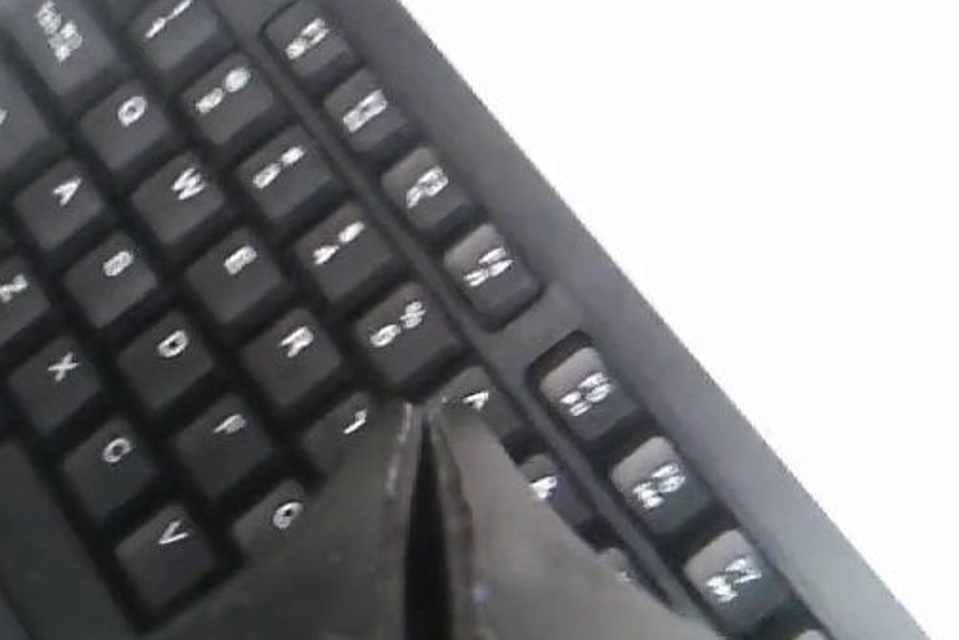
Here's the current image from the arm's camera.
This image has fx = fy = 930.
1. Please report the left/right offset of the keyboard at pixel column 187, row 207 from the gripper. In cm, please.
left: 4.3
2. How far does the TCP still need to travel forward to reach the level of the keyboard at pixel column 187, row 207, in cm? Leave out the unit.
7.0
